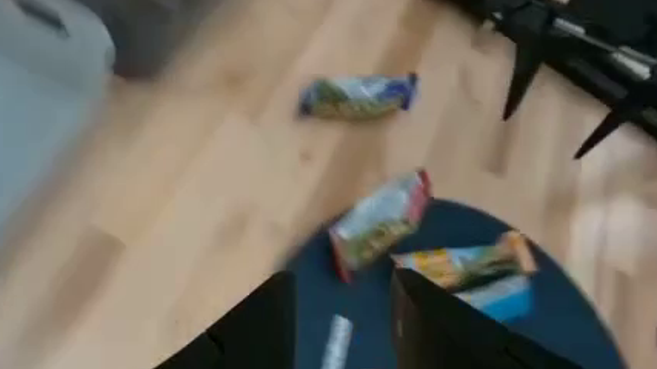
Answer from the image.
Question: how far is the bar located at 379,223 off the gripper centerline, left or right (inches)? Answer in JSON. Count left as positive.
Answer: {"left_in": -2.0}

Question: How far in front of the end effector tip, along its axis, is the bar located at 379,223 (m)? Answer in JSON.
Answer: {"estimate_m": 0.275}

